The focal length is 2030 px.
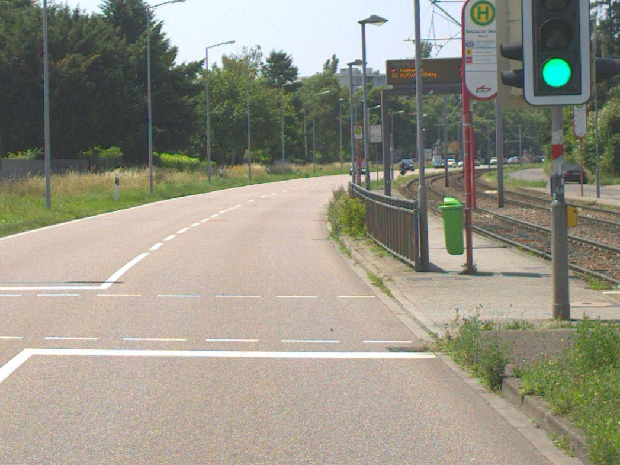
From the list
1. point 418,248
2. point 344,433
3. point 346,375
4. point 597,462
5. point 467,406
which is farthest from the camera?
point 418,248

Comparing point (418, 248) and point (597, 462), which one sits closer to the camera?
point (597, 462)

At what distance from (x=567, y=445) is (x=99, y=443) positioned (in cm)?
260

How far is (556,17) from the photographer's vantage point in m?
19.4

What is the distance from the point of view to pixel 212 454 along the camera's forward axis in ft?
35.2

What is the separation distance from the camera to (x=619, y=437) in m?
10.2

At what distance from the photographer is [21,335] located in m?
18.0

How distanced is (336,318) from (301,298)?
286cm

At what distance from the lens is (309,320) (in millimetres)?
20043

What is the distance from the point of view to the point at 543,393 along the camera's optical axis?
12699 millimetres

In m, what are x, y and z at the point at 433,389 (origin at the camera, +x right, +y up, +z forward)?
(0.85, -1.08, 14.07)

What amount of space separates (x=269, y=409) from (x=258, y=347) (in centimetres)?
435

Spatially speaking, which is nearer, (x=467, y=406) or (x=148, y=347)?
(x=467, y=406)

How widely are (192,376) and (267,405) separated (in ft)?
6.05

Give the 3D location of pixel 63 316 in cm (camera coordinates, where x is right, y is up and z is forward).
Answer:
(-247, -83, 2031)

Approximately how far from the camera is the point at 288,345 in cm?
1753

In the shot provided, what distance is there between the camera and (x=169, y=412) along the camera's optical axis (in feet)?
41.3

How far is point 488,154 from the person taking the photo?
26.5 meters

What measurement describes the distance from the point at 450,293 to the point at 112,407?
36.9 feet

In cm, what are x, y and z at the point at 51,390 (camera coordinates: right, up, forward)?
(-174, -106, 1363)

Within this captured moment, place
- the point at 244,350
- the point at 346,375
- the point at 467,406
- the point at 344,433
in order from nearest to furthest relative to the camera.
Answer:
the point at 344,433
the point at 467,406
the point at 346,375
the point at 244,350

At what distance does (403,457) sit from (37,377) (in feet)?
14.7

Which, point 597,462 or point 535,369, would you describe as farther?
point 535,369
